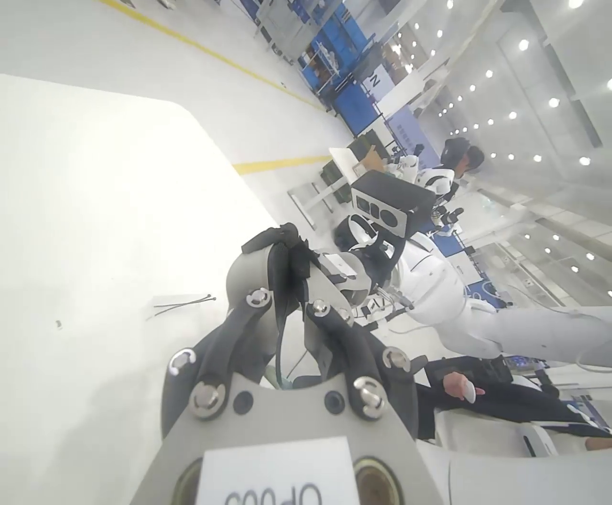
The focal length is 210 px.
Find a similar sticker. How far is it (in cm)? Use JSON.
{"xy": [275, 473], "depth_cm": 4.8}
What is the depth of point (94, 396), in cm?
25.6
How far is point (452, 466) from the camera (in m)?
0.255
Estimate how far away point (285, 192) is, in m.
2.233
